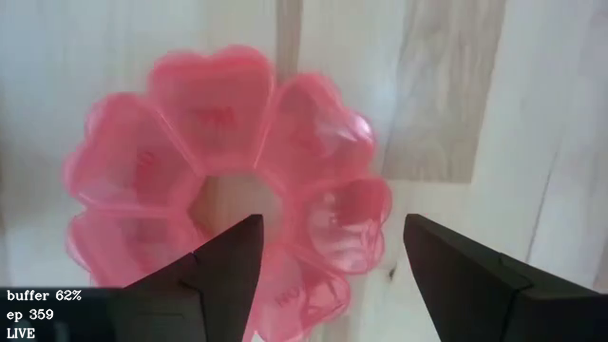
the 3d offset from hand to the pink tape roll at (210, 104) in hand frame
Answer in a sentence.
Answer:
Move 0.045 m to the left, 0.039 m up and 0.019 m forward.
